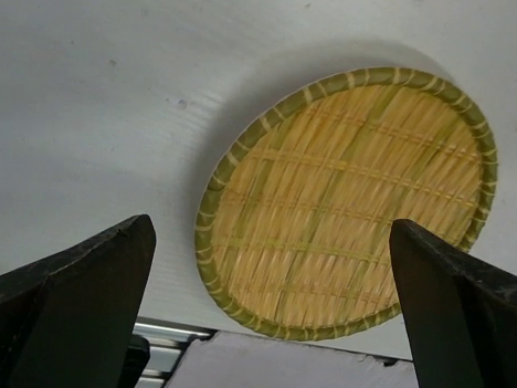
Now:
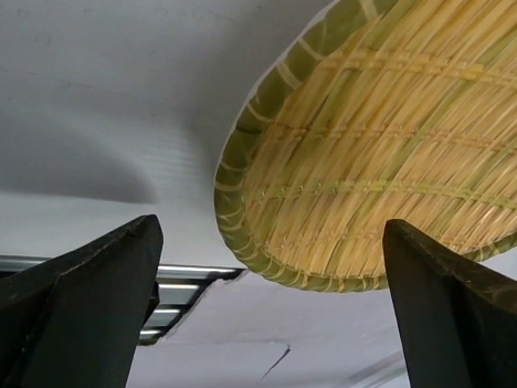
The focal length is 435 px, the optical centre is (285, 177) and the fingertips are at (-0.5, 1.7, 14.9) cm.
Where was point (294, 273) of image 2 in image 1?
[250, 316]
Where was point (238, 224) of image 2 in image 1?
[209, 259]
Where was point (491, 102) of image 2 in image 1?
[361, 186]
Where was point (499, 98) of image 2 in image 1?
[365, 183]
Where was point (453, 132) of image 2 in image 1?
[343, 207]
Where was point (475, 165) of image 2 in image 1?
[367, 233]
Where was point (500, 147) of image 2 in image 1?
[380, 219]
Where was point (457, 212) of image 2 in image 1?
[366, 272]
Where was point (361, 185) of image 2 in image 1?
[290, 244]
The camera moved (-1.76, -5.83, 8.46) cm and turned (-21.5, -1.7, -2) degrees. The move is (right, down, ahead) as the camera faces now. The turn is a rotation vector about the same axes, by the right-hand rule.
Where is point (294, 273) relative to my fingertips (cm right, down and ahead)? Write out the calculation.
In image 1: (250, 316)
Lens distortion: small
Without the rotation = (250, 316) rotated by (21.5, 1.7, 2) degrees = (263, 147)
Shift in y = 147 - 273 = -126 px
Pixels from centre = 147 - 177 = -30 px
Depth = (focal length * move down - pixels from centre * move ahead) / shift = (435 * (-5.83) - (-30) * 8.46) / (-126) = (-2536.05 - (-253.8)) / (-126) = -2282.25 / (-126) = 18.1 cm
Right of the camera = (x - centre x) * depth / focal length = (294 - 285) * 18.1 / 435 = 0.4 cm
Down from the camera = (y - centre y) * depth / focal length = (273 - 177) * 18.1 / 435 = 4.0 cm
From the fingertips = (right, down, depth) - fingertips = (0.4, 4.0, 18.1) - (-0.5, 1.7, 14.9) = (0.9, 2.3, 3.2) cm
Between the fingers? no
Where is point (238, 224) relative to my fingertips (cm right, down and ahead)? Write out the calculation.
In image 1: (209, 259)
Lens distortion: small
Without the rotation = (209, 259) rotated by (21.5, 1.7, 2) degrees = (222, 91)
Shift in y = 91 - 224 = -133 px
Pixels from centre = 91 - 177 = -86 px
Depth = (focal length * move down - pixels from centre * move ahead) / shift = (435 * (-5.83) - (-86) * 8.46) / (-133) = (-2536.05 - (-727.56)) / (-133) = -1808.49 / (-133) = 13.6 cm
Right of the camera = (x - centre x) * depth / focal length = (238 - 285) * 13.6 / 435 = -1.5 cm
Down from the camera = (y - centre y) * depth / focal length = (224 - 177) * 13.6 / 435 = 1.5 cm
From the fingertips = (right, down, depth) - fingertips = (-1.5, 1.5, 13.6) - (-0.5, 1.7, 14.9) = (-1.0, -0.2, -1.3) cm
Between the fingers? maybe
